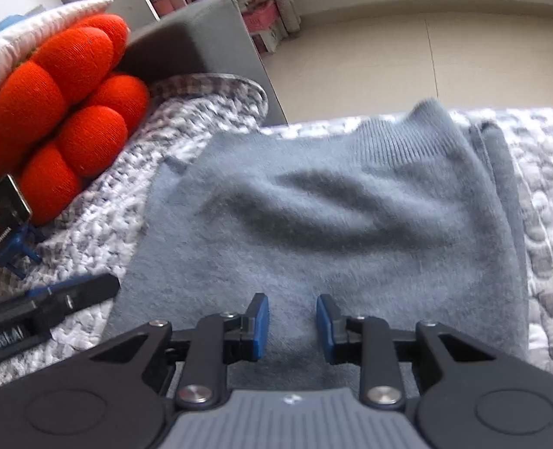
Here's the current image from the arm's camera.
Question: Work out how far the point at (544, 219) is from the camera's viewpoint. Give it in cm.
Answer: The depth is 15.5 cm.

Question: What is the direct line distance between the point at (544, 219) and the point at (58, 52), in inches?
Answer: roughly 23.1 in

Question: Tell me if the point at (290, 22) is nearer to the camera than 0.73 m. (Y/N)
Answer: N

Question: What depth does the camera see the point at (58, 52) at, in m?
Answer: Looks like 0.342 m.

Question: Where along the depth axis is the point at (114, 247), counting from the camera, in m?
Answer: Its depth is about 0.292 m.

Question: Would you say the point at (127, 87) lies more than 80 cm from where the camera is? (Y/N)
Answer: N

